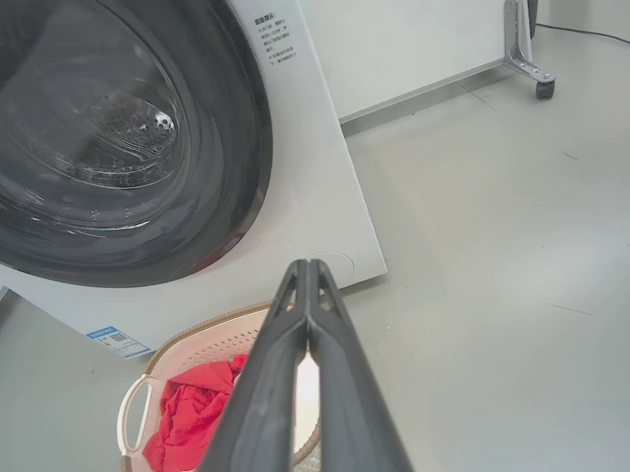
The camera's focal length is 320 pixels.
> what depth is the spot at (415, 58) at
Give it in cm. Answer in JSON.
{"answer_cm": 95.5}
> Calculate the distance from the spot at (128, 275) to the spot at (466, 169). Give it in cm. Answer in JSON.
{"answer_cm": 75.8}
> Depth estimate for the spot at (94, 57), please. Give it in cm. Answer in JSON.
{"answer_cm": 39.4}
